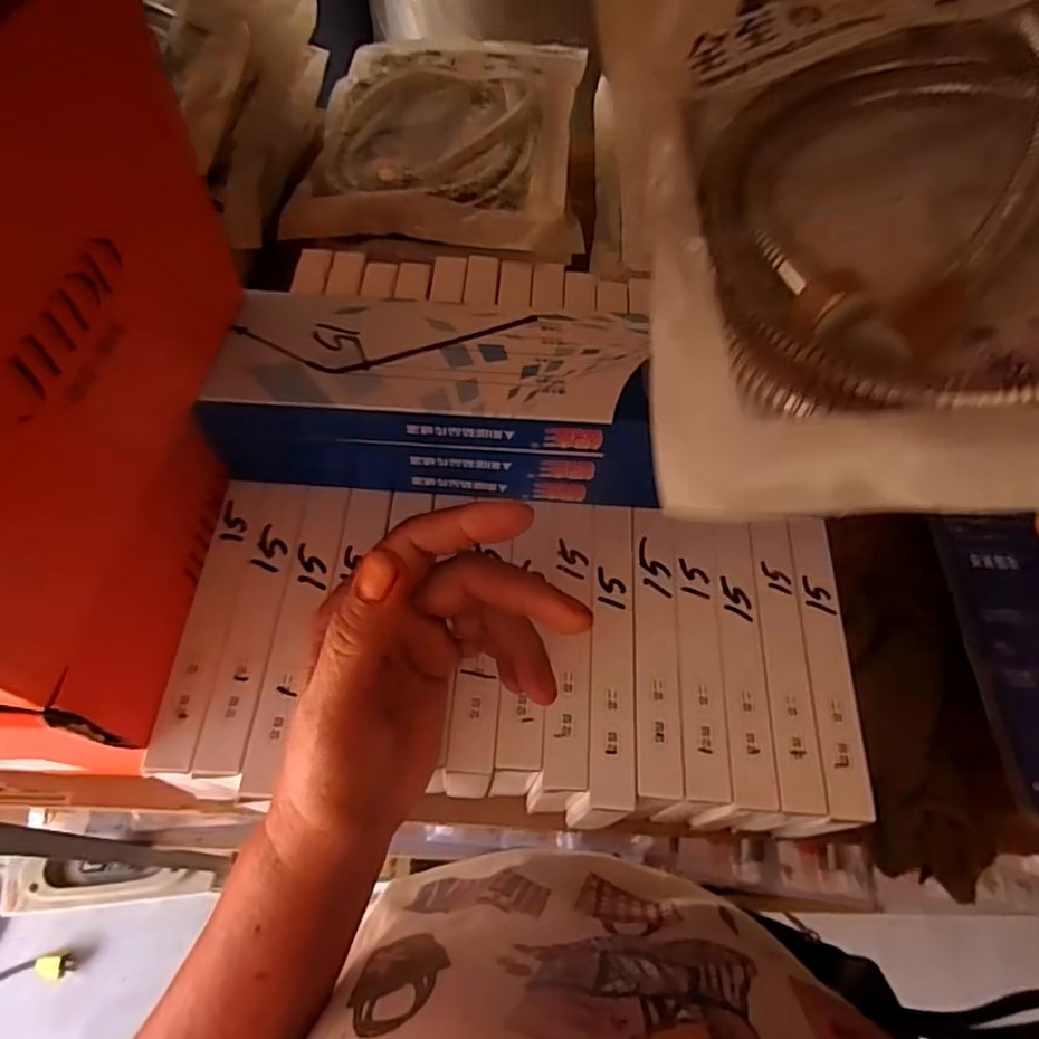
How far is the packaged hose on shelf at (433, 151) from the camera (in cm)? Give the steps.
Opposite edges: (277, 232), (576, 232)
Real size ~ 22.2 cm
Size in the image = 576 - 277 = 299 px
Focal length ~ 670 px
Depth = focal length * real size / size in the image = 670 * 22.2 / 299 = 49.7 cm
